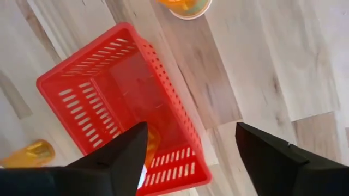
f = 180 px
In camera terms, does the TCP go up or down to point at the basket located at column 82, row 76? up
how far forward along the gripper's pointing direction is the basket located at column 82, row 76 relative to the finger tips
Measure in centimetres. Round it. 9
To grab the basket located at column 82, row 76, do I steer left or right? left
